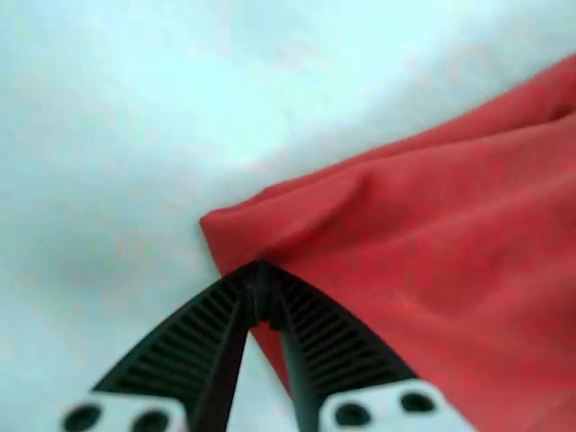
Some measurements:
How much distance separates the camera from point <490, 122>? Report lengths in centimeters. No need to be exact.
12cm
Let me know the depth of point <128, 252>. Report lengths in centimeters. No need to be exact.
13cm
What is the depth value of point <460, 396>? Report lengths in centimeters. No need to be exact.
15cm
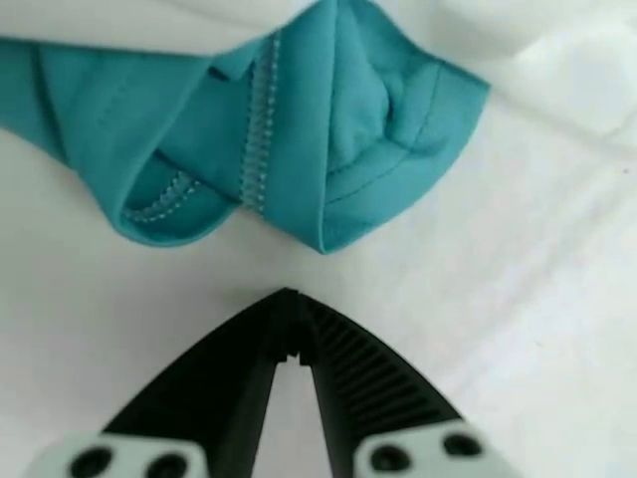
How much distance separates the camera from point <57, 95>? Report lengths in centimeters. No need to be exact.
8cm
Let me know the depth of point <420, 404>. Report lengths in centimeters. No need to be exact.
9cm
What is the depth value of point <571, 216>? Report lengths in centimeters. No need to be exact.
11cm
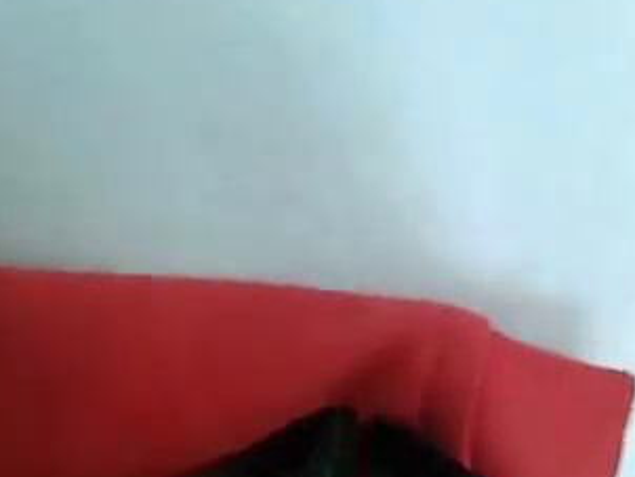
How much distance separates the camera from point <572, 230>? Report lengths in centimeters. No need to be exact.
11cm
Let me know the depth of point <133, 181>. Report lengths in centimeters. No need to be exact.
12cm
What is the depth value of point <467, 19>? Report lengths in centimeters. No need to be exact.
11cm
